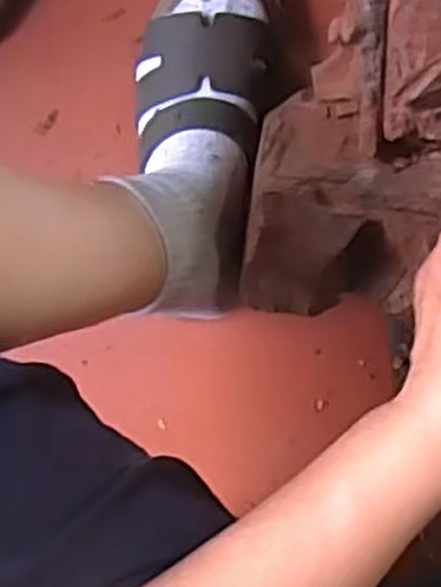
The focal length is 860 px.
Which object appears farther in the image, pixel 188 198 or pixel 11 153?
pixel 11 153

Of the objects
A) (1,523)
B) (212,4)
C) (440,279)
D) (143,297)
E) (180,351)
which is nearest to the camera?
(1,523)

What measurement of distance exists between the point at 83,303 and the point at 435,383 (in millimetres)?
165

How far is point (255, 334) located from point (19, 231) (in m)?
0.276

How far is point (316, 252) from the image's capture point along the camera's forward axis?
0.464 meters

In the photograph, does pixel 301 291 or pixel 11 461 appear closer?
pixel 11 461

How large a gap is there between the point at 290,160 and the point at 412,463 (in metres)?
0.195

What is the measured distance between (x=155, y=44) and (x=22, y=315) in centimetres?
25.4

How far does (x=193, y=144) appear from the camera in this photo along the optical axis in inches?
19.99

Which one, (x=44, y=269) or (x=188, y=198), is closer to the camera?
(x=44, y=269)

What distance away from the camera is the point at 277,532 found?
0.309 m

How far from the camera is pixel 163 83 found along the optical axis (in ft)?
1.794

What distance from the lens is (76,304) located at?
15.60 inches

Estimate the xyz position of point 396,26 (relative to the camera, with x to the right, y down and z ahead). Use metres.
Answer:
(0.083, -0.126, 0.408)

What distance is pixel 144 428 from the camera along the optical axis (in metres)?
0.609

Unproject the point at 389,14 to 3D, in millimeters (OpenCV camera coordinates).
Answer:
(79, -131, 407)

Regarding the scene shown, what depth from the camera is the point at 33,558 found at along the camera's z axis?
0.977 ft

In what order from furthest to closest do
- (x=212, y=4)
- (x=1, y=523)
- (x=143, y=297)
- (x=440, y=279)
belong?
(x=212, y=4) > (x=143, y=297) > (x=440, y=279) > (x=1, y=523)

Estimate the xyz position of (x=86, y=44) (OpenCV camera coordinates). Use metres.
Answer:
(-0.094, -0.176, 0.600)

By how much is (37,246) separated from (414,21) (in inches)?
7.94

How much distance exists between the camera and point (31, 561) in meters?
0.297

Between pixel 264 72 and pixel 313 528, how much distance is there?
1.069ft

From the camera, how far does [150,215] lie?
17.79 inches
